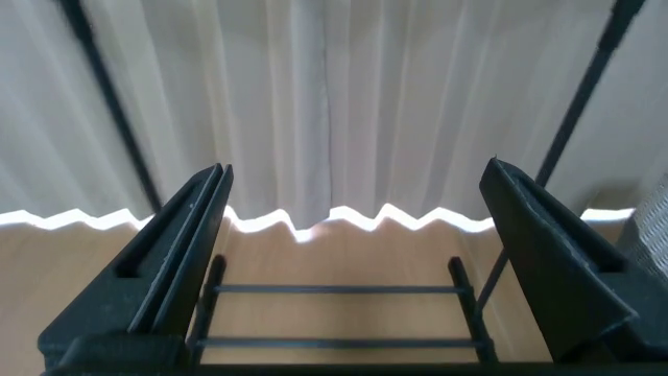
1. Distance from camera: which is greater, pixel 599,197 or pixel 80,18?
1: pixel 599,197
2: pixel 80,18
1
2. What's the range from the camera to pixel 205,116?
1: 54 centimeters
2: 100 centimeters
2
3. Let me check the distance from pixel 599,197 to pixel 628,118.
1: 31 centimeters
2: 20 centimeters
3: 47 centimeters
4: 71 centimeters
1
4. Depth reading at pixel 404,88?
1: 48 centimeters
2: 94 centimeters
2
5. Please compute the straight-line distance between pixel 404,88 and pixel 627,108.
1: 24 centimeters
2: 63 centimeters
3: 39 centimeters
2
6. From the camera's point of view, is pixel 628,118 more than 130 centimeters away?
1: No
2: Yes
1
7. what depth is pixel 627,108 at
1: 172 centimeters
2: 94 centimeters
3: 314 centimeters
2
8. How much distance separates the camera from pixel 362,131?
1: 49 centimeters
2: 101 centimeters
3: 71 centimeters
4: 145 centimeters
2
